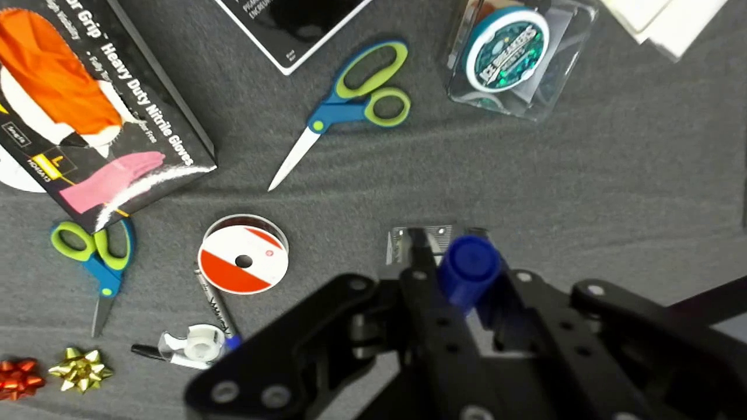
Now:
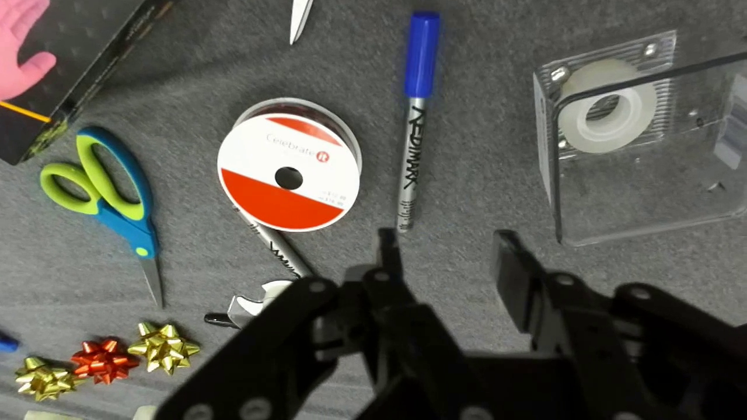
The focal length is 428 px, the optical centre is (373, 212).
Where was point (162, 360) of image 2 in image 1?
[78, 381]
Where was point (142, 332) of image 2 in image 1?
[69, 355]
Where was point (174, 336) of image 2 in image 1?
[96, 361]
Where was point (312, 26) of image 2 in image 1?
[282, 185]
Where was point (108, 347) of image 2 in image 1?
[25, 367]
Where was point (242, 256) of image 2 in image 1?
[182, 304]
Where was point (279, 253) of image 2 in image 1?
[215, 305]
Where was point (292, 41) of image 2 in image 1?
[269, 189]
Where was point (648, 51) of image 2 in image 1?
[440, 231]
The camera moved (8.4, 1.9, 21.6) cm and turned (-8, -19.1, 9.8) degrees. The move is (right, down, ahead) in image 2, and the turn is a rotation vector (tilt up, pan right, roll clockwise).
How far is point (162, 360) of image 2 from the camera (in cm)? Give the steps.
In image 1: (78, 381)
Lens distortion: small
With the camera's turn undone = (78, 381) rotated by (8, 19.1, -9.8) degrees = (283, 325)
Shift in x = 283 - 162 = 121 px
Pixels from centre = 283 - 373 = -90 px
Depth = (focal length * move right - pixels from centre * move ahead) / shift = (428 * 8.4 - (-90) * 21.6) / 121 = (3595.2 - (-1944)) / 121 = 5539.2 / 121 = 45.8 cm
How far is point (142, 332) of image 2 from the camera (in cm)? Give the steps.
In image 1: (69, 355)
Lens distortion: small
With the camera's turn undone = (69, 355) rotated by (8, 19.1, -9.8) degrees = (272, 305)
Shift in x = 272 - 142 = 130 px
Pixels from centre = 272 - 373 = -101 px
Depth = (focal length * move right - pixels from centre * move ahead) / shift = (428 * 8.4 - (-101) * 21.6) / 130 = (3595.2 - (-2181.6)) / 130 = 5776.8 / 130 = 44.4 cm
